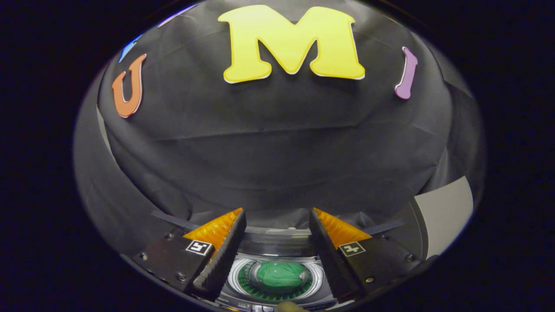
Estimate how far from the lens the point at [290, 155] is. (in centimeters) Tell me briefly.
Along the camera's viewing axis, the point at [290, 155] is 45.3 centimeters out.
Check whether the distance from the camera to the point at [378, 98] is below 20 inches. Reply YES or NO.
YES
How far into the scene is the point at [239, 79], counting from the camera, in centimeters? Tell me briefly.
The distance between the lens and the point at [239, 79] is 27.6 centimeters.
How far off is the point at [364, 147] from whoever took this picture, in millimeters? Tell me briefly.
The camera sees the point at [364, 147] at a depth of 449 millimeters.
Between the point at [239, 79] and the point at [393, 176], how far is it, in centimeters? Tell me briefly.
The Euclidean distance from the point at [393, 176] to the point at [239, 79] measures 83.3 centimeters.
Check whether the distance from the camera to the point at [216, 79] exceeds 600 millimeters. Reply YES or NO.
NO
